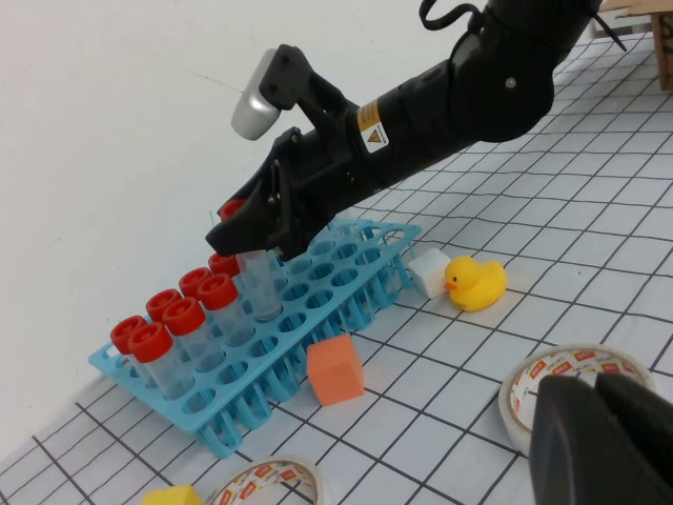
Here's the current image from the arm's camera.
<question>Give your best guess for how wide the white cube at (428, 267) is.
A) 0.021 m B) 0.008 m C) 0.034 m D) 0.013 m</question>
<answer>C)</answer>
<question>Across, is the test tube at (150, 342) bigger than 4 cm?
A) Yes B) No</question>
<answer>B)</answer>
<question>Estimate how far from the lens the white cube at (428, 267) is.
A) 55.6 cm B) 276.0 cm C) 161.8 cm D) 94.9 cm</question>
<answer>A)</answer>
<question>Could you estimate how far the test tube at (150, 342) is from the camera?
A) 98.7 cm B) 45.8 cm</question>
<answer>B)</answer>
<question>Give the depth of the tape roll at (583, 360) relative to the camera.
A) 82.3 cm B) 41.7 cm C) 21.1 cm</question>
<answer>B)</answer>
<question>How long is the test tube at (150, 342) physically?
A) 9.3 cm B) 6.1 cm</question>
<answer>B)</answer>
